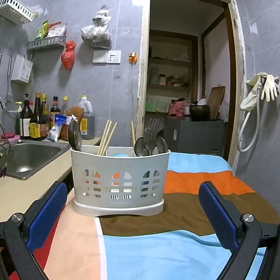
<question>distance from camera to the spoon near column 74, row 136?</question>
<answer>28.6 centimetres</answer>
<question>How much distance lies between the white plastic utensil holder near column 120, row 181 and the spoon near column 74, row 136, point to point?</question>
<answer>11.8 centimetres</answer>
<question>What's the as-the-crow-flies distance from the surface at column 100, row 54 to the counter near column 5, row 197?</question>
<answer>91.2 centimetres</answer>
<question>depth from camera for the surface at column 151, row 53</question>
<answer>211.6 centimetres</answer>
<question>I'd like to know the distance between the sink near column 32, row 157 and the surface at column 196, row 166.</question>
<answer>78.1 centimetres</answer>
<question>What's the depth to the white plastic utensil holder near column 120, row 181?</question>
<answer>27.5 centimetres</answer>
